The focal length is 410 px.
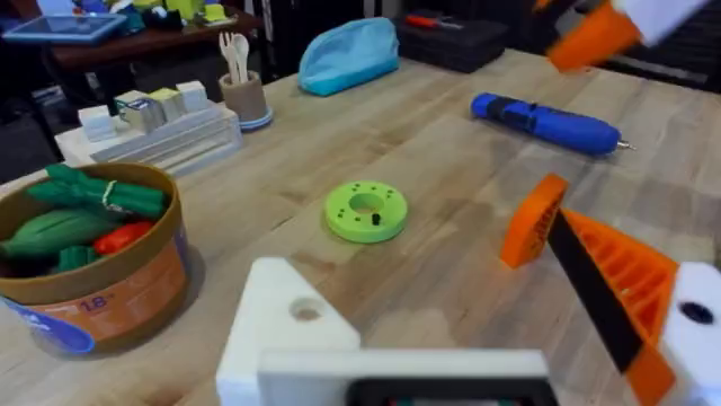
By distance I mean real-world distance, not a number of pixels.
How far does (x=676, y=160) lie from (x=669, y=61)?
3.941ft

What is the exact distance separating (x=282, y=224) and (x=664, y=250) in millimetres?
390

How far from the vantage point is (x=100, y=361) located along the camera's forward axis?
0.314m

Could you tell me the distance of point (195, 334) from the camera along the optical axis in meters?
0.334

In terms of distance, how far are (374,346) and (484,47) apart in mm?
672

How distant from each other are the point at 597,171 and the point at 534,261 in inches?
8.19

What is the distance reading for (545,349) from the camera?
12.71 inches

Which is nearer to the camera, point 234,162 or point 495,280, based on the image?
point 495,280

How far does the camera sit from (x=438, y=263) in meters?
0.396

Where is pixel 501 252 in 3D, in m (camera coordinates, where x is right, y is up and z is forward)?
(0.139, -0.043, 0.395)

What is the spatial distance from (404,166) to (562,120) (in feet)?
0.739

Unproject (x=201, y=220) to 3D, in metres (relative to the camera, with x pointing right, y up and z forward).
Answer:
(-0.170, -0.015, 0.446)

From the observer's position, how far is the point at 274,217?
45.2 cm

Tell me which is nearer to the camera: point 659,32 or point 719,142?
point 659,32

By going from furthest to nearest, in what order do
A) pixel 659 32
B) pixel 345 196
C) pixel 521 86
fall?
pixel 521 86, pixel 345 196, pixel 659 32

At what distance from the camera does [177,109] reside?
52.2cm

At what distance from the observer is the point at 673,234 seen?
430mm

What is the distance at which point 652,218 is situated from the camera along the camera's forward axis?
17.74 inches

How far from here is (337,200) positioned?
0.445 metres

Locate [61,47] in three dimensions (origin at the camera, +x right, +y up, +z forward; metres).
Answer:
(-0.888, 0.477, 1.230)

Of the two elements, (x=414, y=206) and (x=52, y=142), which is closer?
(x=414, y=206)

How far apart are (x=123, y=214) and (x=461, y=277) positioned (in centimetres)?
30.5

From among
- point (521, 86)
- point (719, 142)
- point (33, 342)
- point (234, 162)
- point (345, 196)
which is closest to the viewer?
point (33, 342)
